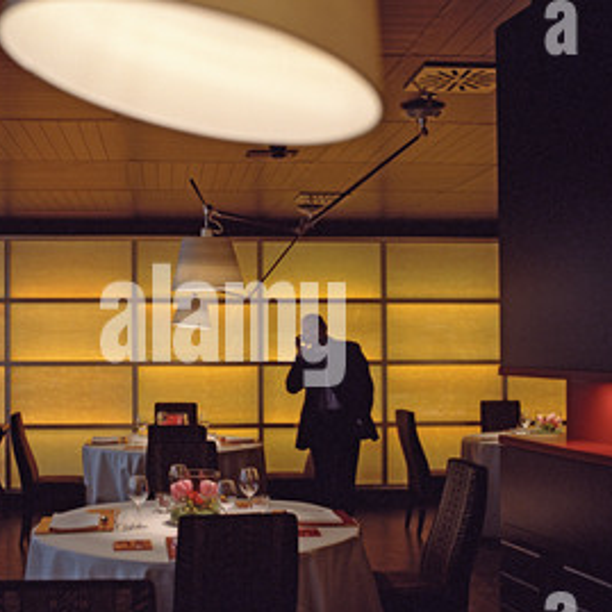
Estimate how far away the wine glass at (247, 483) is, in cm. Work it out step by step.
Edge pixels: (249, 466), (249, 500)
Physical span ~ 14.2 cm
Span in pixels = 500 - 466 = 34 px
Focal length ~ 830 px
Depth = focal length * physical span / span in pixels = 830 * 14.2 / 34 = 346.6 cm
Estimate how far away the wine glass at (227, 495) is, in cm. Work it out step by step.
Edge pixels: (227, 478), (229, 512)
Physical span ~ 13.7 cm
Span in pixels = sqrt((229 - 227)**2 + (512 - 478)**2) = 34 px
Depth = focal length * physical span / span in pixels = 830 * 13.7 / 34 = 334.4 cm
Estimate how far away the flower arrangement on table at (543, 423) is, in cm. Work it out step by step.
Edge pixels: (526, 424), (564, 423)
Physical span ~ 30.9 cm
Span in pixels = sqrt((564 - 526)**2 + (424 - 423)**2) = 38 px
Depth = focal length * physical span / span in pixels = 830 * 30.9 / 38 = 674.9 cm
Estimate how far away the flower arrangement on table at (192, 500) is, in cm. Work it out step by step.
Edge pixels: (170, 500), (220, 500)
Physical span ~ 19.4 cm
Span in pixels = 220 - 170 = 50 px
Depth = focal length * physical span / span in pixels = 830 * 19.4 / 50 = 322.0 cm
